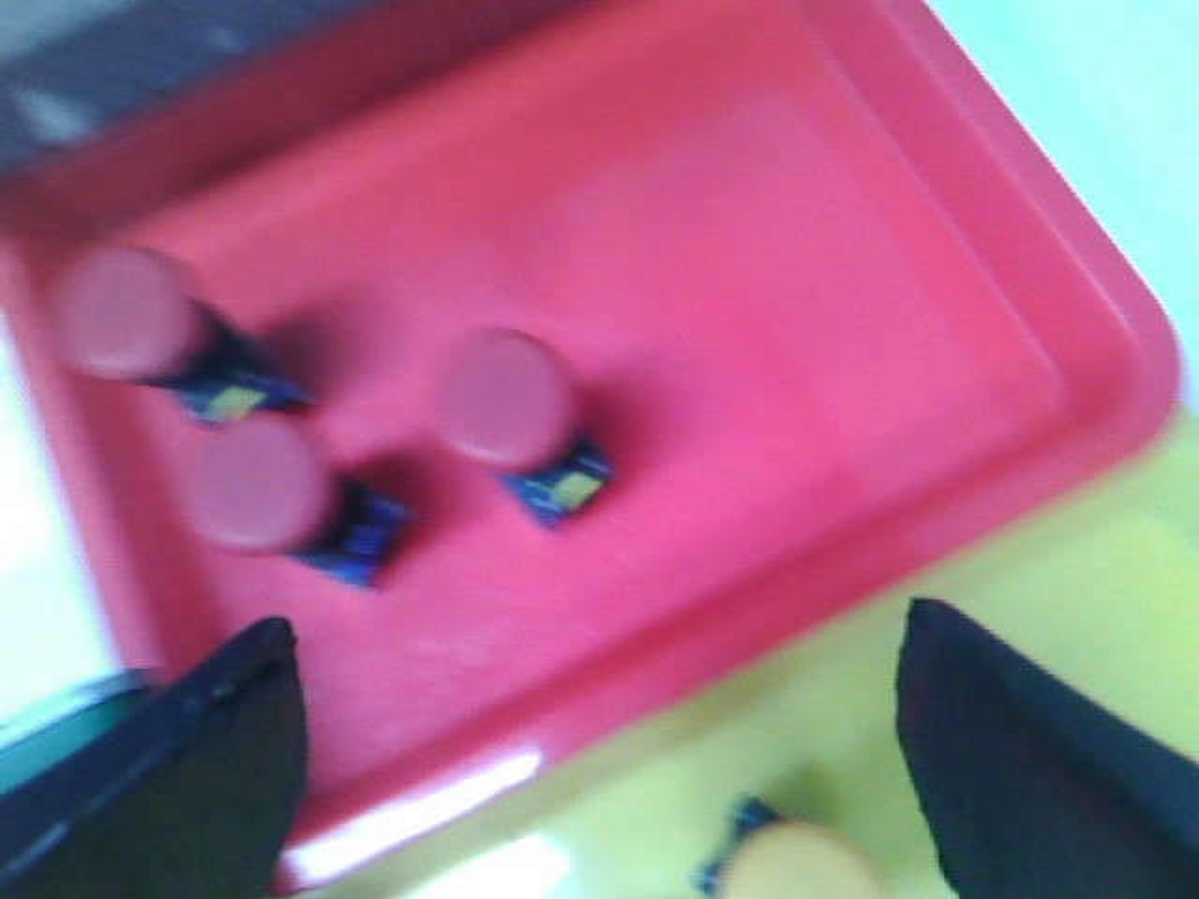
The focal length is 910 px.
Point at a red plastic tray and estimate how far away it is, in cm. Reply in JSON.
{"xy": [855, 336], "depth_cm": 31.8}
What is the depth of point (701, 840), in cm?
27.3
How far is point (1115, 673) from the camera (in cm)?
28.0
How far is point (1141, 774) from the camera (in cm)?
7.5
